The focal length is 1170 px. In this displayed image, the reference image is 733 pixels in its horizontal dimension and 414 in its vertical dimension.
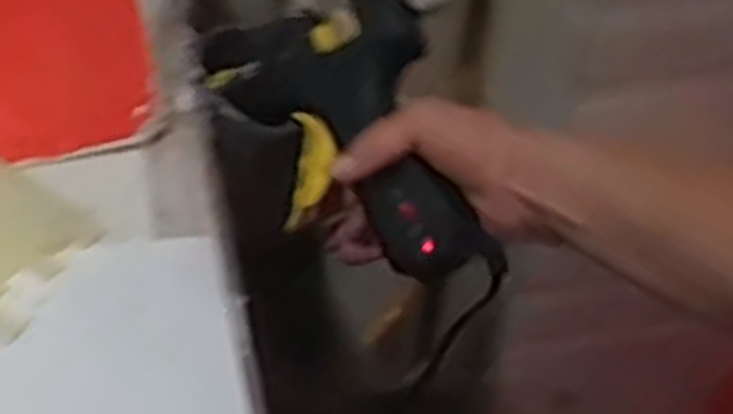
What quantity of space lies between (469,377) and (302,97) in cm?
61.8

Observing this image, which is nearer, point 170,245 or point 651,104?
point 170,245

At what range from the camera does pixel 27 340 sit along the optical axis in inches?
18.51

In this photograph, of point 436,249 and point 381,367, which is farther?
point 381,367

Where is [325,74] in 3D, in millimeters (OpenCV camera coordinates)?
(-22, -69, 608)

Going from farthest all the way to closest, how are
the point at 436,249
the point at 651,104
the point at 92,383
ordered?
the point at 651,104, the point at 436,249, the point at 92,383

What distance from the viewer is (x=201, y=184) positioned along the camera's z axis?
542 millimetres

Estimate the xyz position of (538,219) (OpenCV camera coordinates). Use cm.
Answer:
(8.3, 0.6, 56.2)

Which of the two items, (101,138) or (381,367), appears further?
(381,367)

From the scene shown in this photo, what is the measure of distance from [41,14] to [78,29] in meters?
0.025

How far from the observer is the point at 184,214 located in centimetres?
53.1

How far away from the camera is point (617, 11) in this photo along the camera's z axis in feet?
2.481

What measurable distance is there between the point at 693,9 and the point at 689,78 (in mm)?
83

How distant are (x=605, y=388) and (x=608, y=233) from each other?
0.640 m

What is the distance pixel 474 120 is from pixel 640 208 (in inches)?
3.57

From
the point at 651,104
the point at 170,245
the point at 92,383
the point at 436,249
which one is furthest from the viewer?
the point at 651,104

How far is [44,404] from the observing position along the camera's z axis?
453 millimetres

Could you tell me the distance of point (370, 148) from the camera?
570 mm

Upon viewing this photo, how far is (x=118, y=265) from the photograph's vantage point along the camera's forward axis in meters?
0.496

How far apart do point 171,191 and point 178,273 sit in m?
0.056

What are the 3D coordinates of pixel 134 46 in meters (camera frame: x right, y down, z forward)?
(-0.118, -0.082, 0.591)

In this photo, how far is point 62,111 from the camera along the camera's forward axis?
0.566 metres

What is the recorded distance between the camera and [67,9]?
60.8 cm
